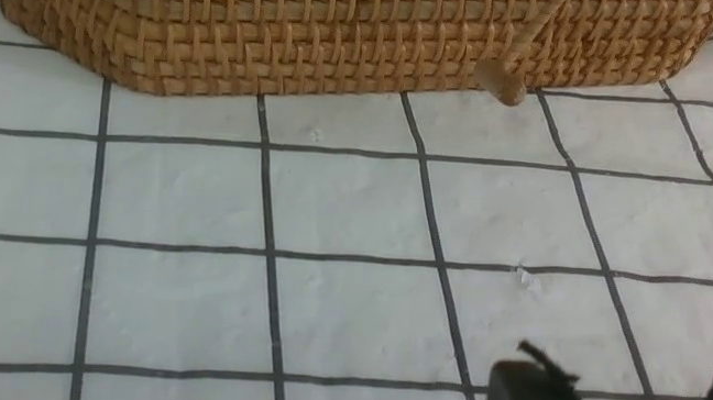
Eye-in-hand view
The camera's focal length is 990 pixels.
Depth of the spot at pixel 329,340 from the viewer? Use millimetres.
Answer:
258 millimetres.
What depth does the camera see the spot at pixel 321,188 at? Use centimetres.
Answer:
29.5 centimetres.
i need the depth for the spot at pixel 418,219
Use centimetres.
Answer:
29.5 centimetres.
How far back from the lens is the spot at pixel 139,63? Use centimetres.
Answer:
29.5 centimetres.
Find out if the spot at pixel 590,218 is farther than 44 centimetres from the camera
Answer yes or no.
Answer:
No.
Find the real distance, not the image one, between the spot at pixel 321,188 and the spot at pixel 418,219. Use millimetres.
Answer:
30 millimetres.
